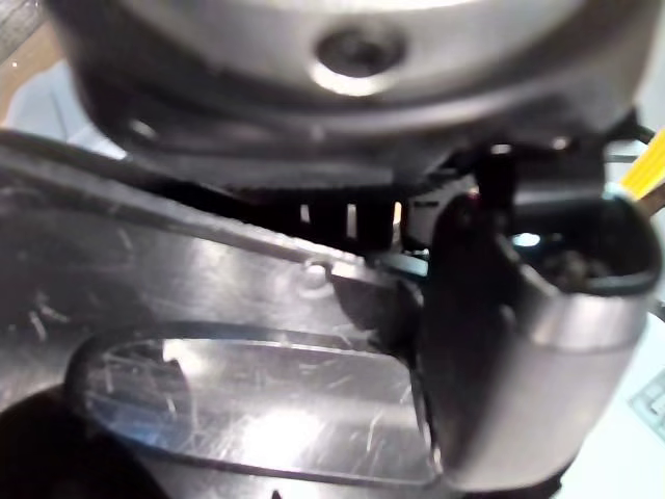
Could you estimate how far the spot at pixel 156,276 is from the camera, in mm? Number only. 70
Looking at this photo, what's the depth of the spot at pixel 72,436, in mm? Number only. 79
In this picture, how far from the camera is the spot at pixel 135,293, in mm? Number only. 71
Estimate the camera's range to the spot at pixel 248,287. Give it in mm. Number only. 72
From the camera, how far is the spot at pixel 87,278, in mm? Number only. 68
At what distance from the camera does the spot at pixel 473,474 appear, in mm? Number only. 68
At what distance from the camera does the spot at pixel 435,230 appear, in mm? Number only. 67
